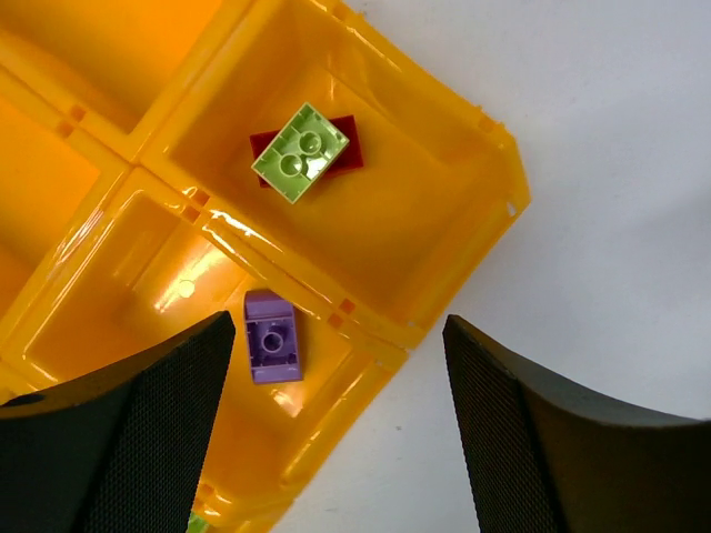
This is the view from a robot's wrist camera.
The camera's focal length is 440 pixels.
Of the yellow-green lego at (302, 152) and point (383, 472), which is a longer way from the camera? -> point (383, 472)
Looking at this photo, is point (88, 217) farther from the camera than point (213, 148)? Return a boolean. -> false
Could you estimate how far point (531, 86) is from the camera (mm)? No need to be exact. -> 283 mm
distance from camera to the purple lego at (271, 334) (mm)? No need to be exact. -> 273 mm
What's the camera depth reading for point (448, 389) (mm)? No need to be exact. -> 303 mm
what depth is point (378, 147) at
Give it in mm. No need to be exact. -> 283 mm
How much distance separates the camera from point (508, 424) (mm)? No need to be exact. -> 88 mm
how far is it point (448, 389) to the yellow-green lego at (302, 152)
Give it in mm. No need to be exact. -> 187 mm
